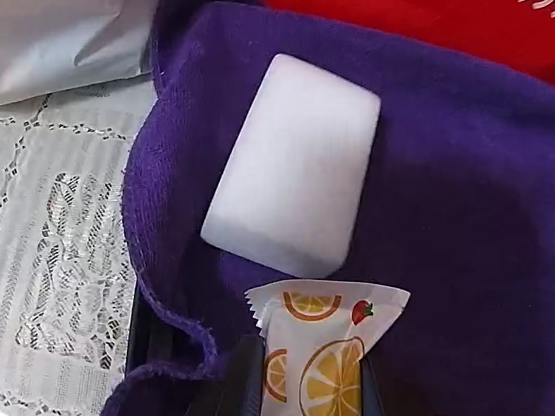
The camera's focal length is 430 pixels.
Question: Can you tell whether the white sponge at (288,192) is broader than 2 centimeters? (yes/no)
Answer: yes

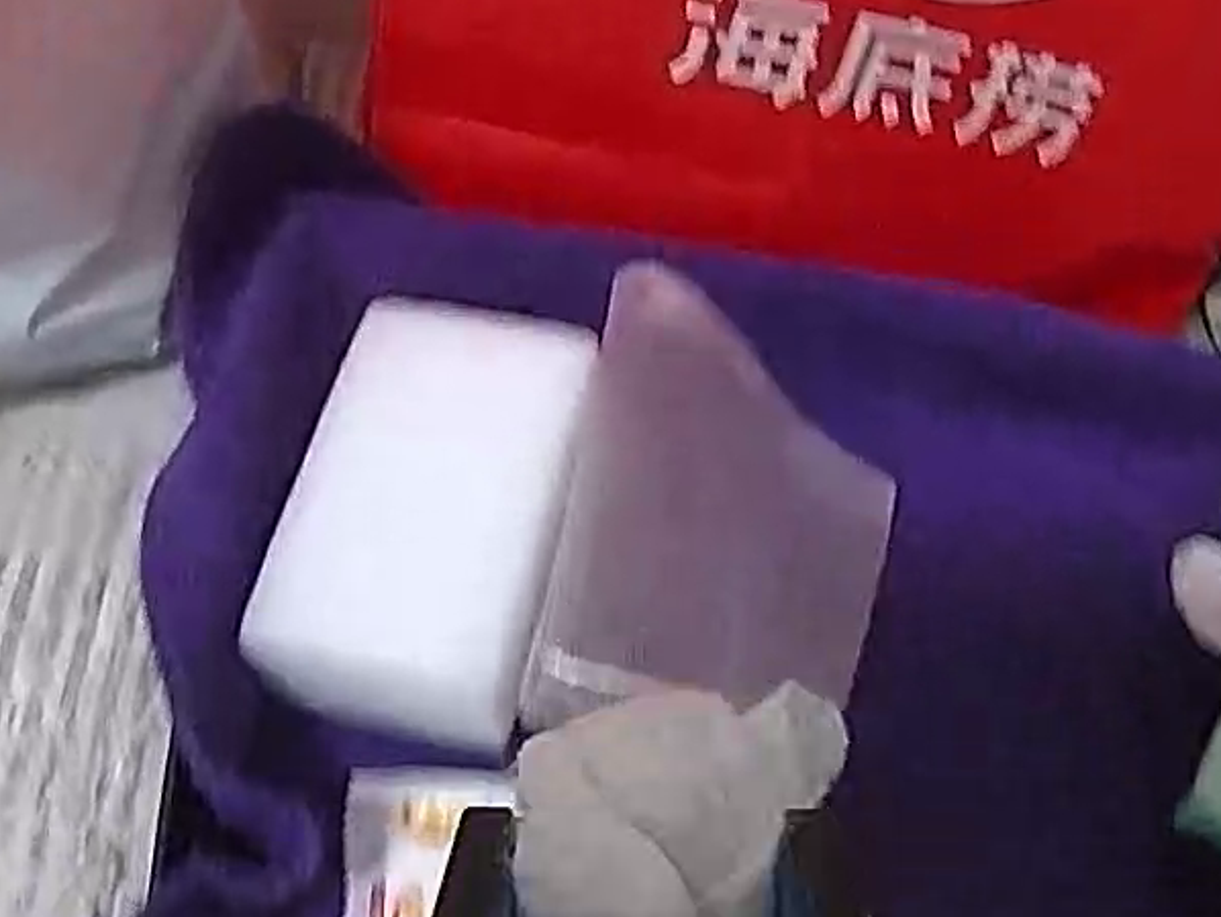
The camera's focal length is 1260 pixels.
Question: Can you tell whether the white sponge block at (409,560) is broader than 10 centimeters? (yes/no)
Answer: no

